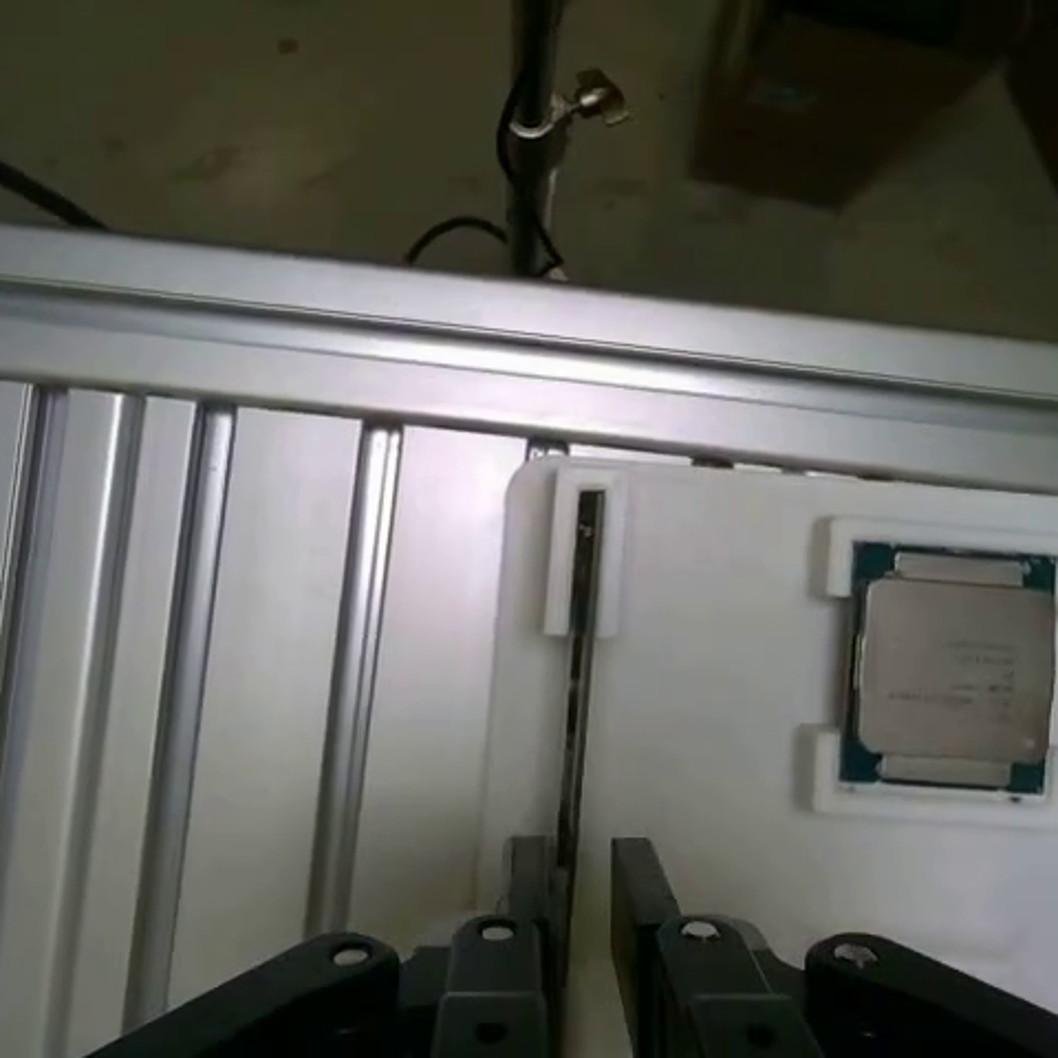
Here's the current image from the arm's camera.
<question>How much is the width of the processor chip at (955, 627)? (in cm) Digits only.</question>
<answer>4.3</answer>
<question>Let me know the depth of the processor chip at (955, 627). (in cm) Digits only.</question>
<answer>18.7</answer>
